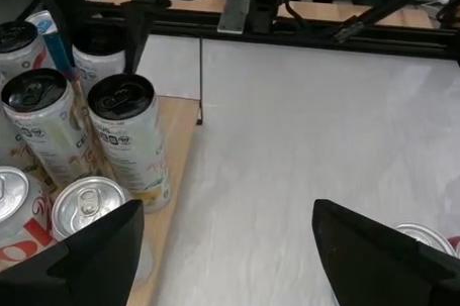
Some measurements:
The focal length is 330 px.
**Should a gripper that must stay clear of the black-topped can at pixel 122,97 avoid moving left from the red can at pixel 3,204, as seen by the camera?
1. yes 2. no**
2

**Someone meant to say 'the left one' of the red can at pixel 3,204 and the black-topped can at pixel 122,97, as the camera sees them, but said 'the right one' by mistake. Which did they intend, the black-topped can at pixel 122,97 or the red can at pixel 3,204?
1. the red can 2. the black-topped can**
1

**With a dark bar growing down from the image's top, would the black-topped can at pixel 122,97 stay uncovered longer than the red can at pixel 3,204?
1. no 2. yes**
1

